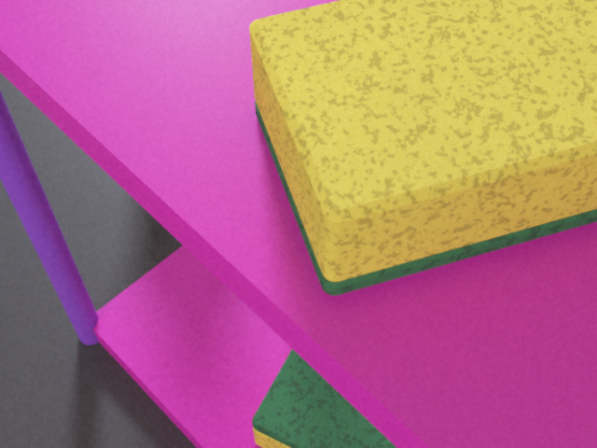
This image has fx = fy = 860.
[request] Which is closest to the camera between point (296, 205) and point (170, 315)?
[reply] Point (296, 205).
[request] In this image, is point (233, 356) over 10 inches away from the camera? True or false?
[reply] True.
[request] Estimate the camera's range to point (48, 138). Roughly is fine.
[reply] 23 inches.
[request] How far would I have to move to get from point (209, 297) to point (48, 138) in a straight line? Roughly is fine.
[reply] 7 inches.
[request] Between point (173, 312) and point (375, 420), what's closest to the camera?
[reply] Point (375, 420).
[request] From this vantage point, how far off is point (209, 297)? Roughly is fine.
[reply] 19 inches.
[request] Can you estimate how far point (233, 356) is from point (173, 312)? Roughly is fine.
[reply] 2 inches.
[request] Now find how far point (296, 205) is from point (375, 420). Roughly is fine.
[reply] 2 inches.
